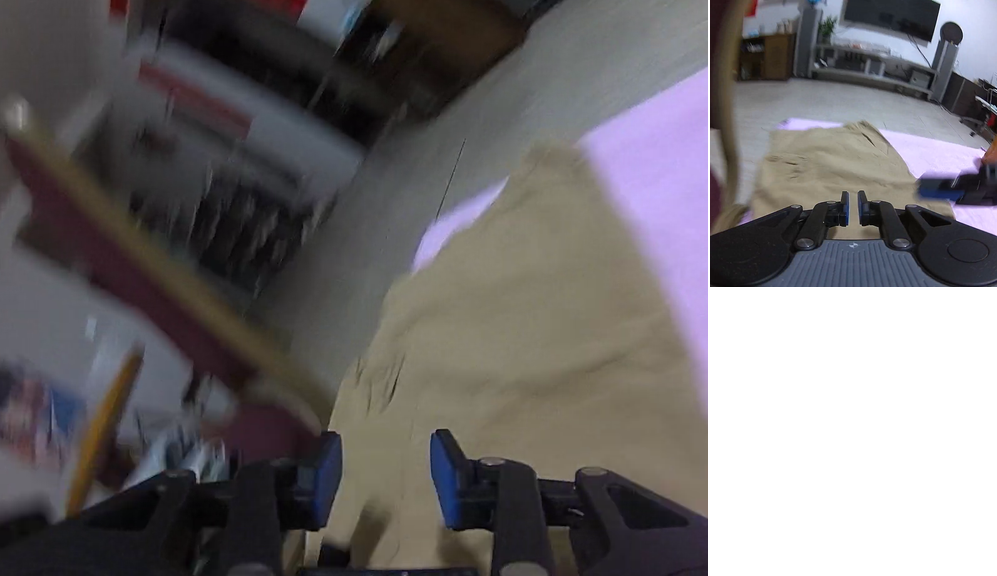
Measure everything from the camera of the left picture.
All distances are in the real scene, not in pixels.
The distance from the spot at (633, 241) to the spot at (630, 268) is 11 mm.
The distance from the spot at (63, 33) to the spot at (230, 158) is 1765 mm.
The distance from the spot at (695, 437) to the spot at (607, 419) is 34 mm.
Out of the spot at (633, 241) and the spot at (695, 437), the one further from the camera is the spot at (633, 241).
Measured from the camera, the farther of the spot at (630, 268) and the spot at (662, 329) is the spot at (630, 268).
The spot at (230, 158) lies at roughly 3575 mm from the camera.
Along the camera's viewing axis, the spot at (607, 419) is 129 mm out.
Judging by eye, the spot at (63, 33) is 2558 mm from the camera.
